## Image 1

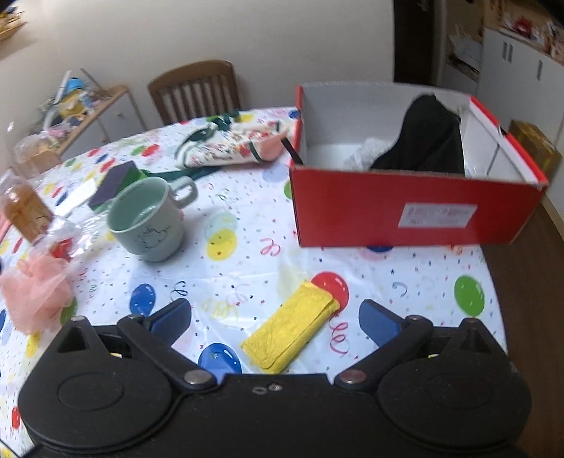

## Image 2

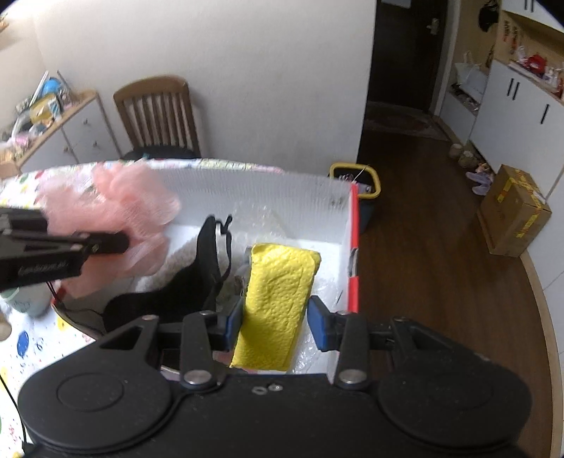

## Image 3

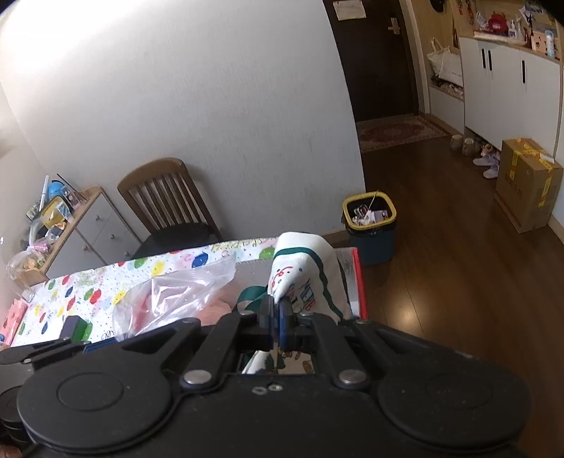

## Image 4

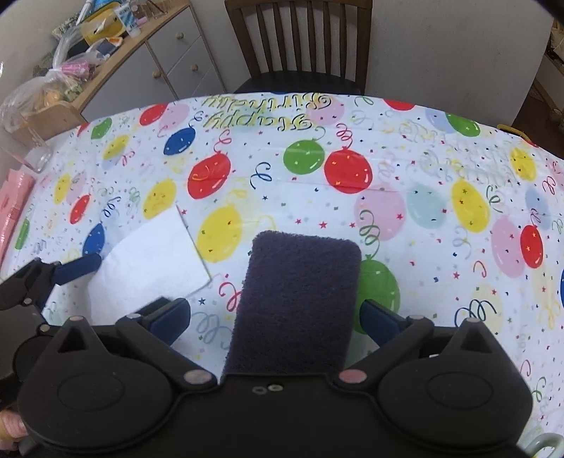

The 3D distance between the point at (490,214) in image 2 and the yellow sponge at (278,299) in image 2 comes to 165.0 centimetres.
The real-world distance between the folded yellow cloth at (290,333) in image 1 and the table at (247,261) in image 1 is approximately 10.2 centimetres.
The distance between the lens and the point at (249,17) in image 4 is 62.4 centimetres.
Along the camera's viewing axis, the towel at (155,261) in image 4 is 20.8 centimetres out.
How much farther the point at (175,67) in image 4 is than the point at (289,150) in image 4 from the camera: 38.8 centimetres.
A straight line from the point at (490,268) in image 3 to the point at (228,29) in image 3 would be 155.3 centimetres long.
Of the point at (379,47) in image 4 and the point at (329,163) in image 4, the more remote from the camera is the point at (379,47) in image 4.
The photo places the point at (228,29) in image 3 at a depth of 72.7 centimetres.
